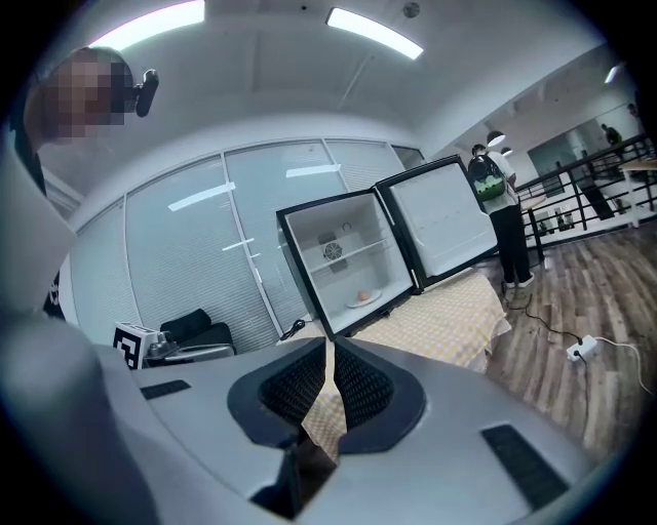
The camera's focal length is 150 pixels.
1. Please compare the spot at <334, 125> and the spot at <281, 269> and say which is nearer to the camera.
The spot at <281, 269>.
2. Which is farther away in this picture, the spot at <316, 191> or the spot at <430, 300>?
The spot at <316, 191>.
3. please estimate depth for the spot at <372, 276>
Around 0.78 m.
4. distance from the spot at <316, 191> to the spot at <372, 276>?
Around 1.06 m.
